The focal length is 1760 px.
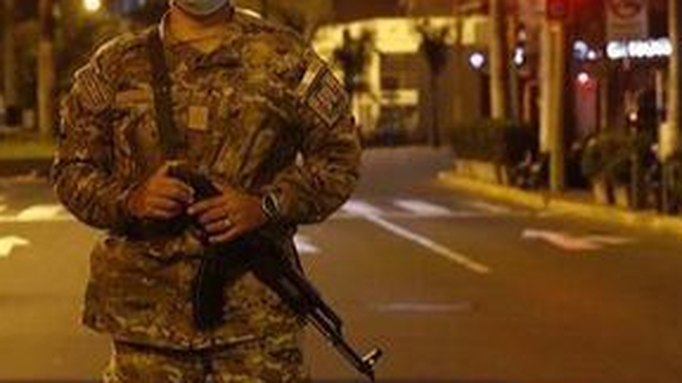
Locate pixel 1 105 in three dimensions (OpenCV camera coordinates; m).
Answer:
(-13.36, -3.40, 68.56)

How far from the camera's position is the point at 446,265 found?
19609 mm

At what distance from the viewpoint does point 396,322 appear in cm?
1425

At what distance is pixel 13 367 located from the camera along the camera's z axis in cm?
1149

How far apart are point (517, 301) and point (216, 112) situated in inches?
454

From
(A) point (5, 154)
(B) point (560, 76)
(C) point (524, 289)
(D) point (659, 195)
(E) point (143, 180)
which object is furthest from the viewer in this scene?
(A) point (5, 154)

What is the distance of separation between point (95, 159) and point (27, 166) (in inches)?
1852

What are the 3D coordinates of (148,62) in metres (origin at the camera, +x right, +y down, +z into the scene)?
(-0.51, -0.34, 4.66)

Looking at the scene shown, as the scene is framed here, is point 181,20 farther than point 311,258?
No

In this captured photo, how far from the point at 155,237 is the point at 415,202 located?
30.2m

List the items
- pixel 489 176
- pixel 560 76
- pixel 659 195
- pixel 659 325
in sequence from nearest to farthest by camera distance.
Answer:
pixel 659 325
pixel 659 195
pixel 560 76
pixel 489 176

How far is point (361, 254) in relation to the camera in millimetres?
21150

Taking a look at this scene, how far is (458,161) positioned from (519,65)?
792cm

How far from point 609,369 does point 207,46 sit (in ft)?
24.4

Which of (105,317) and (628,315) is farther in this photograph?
(628,315)

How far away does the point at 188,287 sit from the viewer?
4.57m

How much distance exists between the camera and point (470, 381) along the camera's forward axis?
11.1 m

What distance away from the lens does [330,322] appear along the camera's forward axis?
4704mm

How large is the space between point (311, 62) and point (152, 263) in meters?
0.69

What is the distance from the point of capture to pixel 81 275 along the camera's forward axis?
18.3 m

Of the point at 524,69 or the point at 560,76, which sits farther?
the point at 524,69

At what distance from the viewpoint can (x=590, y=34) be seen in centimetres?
4433

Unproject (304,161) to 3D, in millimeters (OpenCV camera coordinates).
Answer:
(-99, -80, 4736)
